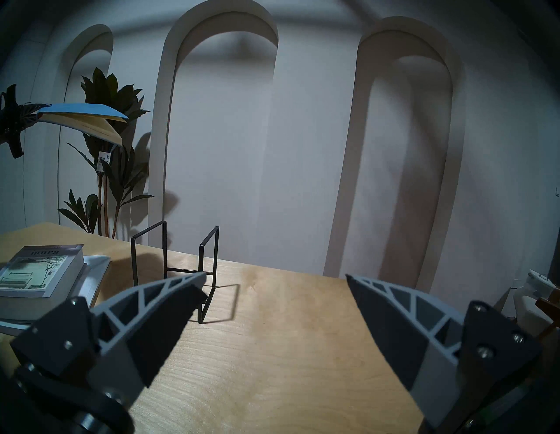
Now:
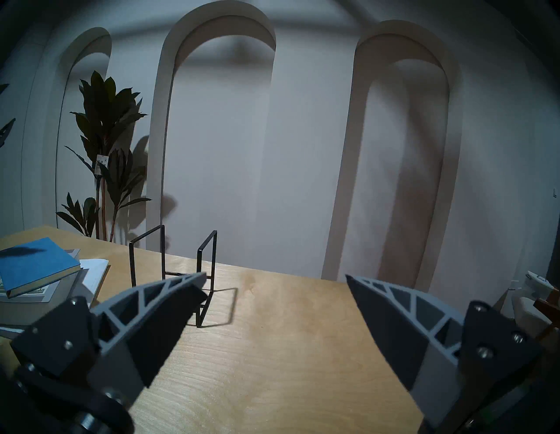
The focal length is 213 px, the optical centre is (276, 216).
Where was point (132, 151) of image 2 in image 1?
[134, 147]
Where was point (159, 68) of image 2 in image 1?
[161, 65]
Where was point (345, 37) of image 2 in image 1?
[348, 34]
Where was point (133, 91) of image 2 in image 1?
[135, 88]
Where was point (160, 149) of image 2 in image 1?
[162, 146]
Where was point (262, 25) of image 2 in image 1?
[264, 22]
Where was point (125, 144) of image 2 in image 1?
[127, 141]
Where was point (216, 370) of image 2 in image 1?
[218, 366]
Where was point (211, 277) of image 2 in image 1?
[213, 274]
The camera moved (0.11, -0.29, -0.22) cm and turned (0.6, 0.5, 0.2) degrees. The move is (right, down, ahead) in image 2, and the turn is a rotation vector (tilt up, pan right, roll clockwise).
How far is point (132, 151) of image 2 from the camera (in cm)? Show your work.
In image 1: (134, 147)
Lens distortion: too large to triangulate
Estimated depth ≈ 138.8 cm
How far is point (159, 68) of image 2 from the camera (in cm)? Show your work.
In image 1: (161, 65)
Lens distortion: too large to triangulate
Estimated depth ≈ 128.5 cm
